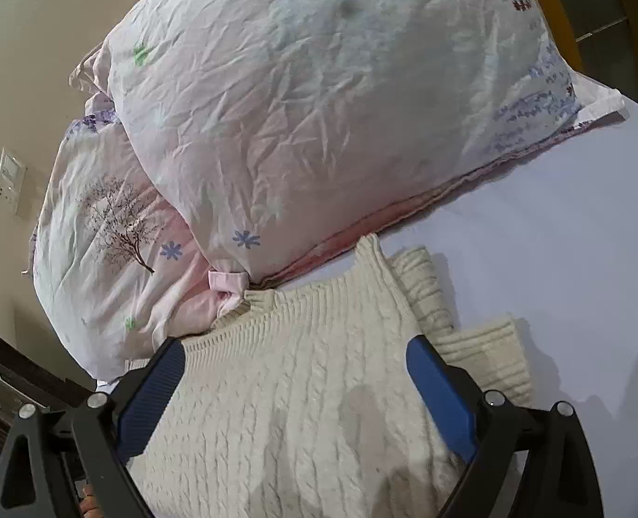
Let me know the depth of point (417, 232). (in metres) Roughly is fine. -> 0.24
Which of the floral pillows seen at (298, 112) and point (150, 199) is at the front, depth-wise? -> floral pillows seen at (298, 112)
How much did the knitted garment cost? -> Can't tell from the photo
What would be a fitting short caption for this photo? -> Robot gripper over a knit sweater
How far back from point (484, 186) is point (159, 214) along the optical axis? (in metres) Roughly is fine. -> 0.09
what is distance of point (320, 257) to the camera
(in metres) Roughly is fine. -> 0.28
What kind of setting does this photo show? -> It shows a bed with a pale sheet, next to a plain wall.
